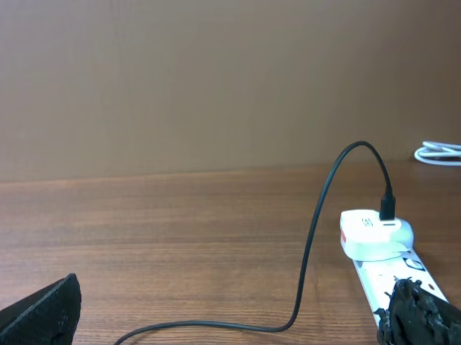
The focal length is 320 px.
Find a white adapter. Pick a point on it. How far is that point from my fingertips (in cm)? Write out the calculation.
Where the fingertips would meet: pixel (234, 294), depth ≈ 9.5 cm
White adapter: pixel (378, 241), depth ≈ 32.5 cm
Forward = object depth − fingertip depth = 32.5 − 9.5 = 23.0 cm
Right of the fingertips ≈ 14.6 cm
Down from the fingertips ≈ 3.1 cm
Total distance = √(forward² + right² + down²) = √(23.0² + 14.6² + 3.1²) = 27.4 cm
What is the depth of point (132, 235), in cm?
45.5
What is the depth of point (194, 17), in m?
0.52
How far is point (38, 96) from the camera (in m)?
0.59
